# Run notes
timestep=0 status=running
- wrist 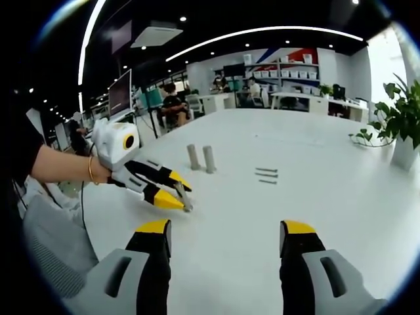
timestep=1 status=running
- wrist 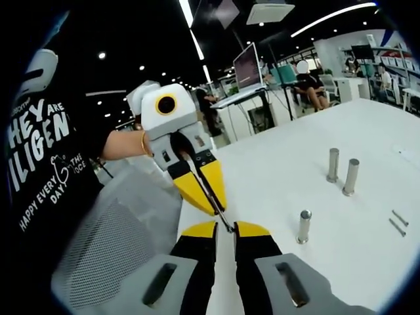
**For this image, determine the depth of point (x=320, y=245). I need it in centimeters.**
12

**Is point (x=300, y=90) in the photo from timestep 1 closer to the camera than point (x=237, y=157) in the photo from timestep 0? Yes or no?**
no

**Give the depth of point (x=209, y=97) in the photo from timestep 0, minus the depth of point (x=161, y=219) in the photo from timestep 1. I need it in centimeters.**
313

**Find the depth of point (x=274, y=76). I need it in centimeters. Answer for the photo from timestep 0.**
421

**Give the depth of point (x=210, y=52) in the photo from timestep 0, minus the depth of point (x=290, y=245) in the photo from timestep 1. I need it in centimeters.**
453

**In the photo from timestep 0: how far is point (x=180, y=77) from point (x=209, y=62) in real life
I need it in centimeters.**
149

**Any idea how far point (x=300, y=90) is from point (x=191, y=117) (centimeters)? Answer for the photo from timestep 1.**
242

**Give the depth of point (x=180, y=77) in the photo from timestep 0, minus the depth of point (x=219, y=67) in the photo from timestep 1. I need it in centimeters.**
102

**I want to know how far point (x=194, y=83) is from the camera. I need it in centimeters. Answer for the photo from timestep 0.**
549

